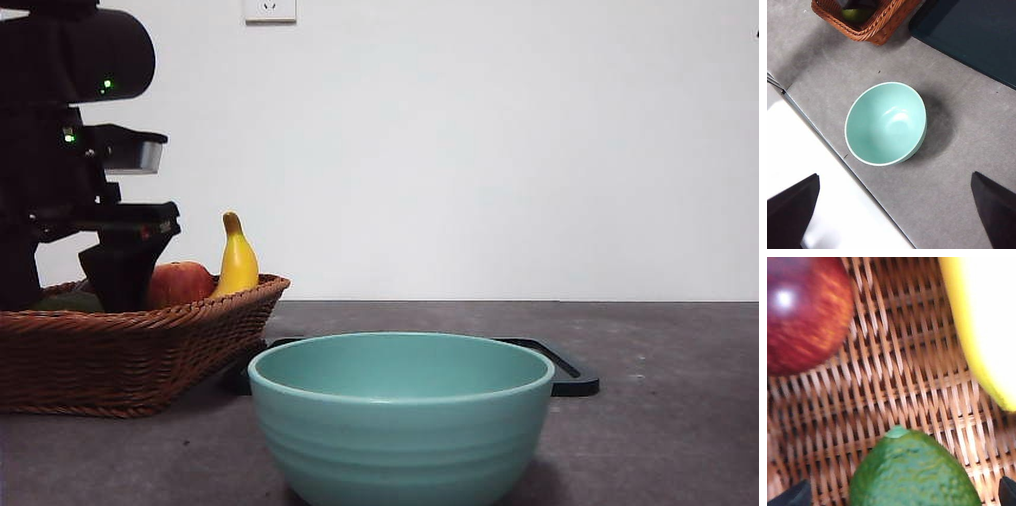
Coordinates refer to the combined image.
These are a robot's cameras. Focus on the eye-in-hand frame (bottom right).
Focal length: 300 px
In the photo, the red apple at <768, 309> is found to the left of the gripper.
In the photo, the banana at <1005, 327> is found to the right of the gripper.
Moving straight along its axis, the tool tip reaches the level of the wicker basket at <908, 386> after 50 mm.
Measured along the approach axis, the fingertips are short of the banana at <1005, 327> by 17 mm.
